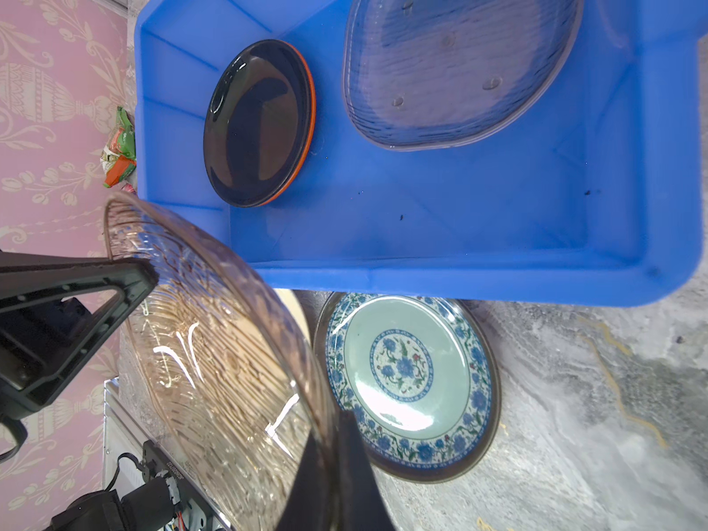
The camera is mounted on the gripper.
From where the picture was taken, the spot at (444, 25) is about 21 cm away.
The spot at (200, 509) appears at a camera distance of 42 cm.
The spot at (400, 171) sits 23 cm from the camera.
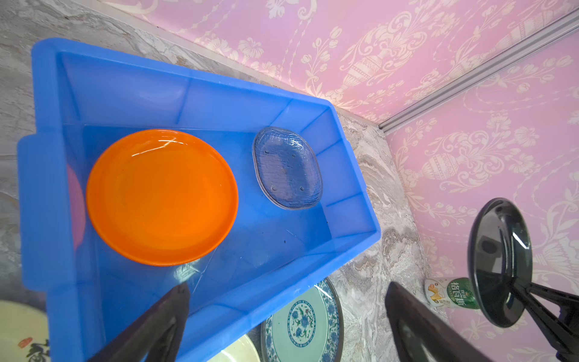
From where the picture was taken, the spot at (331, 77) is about 52 cm away.
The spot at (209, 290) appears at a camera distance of 24 cm.
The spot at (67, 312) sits 11 cm from the camera.
